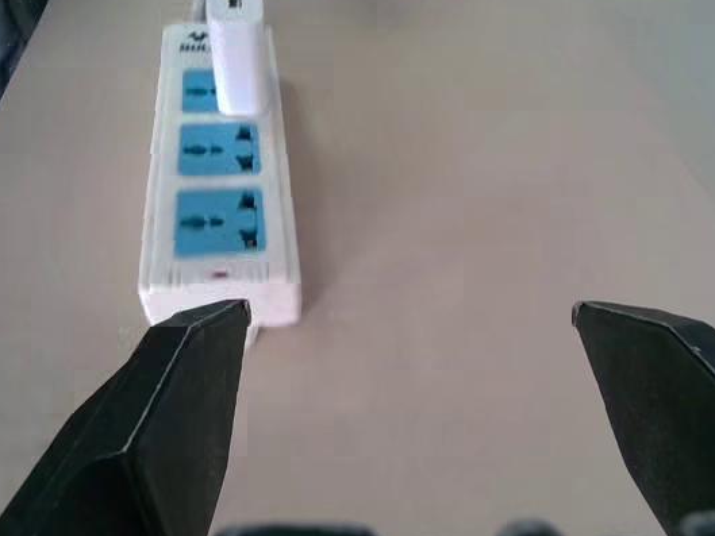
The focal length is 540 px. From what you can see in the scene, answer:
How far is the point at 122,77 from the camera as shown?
1.021 ft

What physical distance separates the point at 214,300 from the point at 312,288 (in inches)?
2.01

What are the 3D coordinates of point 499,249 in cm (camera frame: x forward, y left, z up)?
(27.4, -7.3, 1.0)

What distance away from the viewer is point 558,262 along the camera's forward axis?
27.4 centimetres

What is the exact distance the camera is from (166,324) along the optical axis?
80mm

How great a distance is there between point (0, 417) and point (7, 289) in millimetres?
56

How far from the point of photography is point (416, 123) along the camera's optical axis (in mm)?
327

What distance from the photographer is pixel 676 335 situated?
0.073 m

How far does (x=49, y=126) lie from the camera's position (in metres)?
0.279

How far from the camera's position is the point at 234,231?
0.214 metres

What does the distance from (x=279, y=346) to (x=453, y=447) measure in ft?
0.263

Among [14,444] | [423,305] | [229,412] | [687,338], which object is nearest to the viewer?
[687,338]

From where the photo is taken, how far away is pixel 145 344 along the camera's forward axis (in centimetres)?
7.4

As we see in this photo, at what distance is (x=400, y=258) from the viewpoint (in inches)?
10.21

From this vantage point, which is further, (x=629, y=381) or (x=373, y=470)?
(x=373, y=470)

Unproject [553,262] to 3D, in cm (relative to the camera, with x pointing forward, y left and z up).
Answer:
(27.4, -10.2, 0.3)

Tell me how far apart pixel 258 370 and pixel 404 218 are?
112 mm

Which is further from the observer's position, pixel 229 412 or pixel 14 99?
pixel 14 99

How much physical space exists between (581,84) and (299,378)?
0.320 m

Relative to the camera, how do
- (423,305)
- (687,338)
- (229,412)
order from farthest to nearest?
(423,305), (229,412), (687,338)

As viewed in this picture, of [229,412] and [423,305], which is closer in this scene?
[229,412]

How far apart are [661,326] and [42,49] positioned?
362 millimetres

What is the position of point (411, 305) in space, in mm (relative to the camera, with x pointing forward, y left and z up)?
(243, -25, -17)
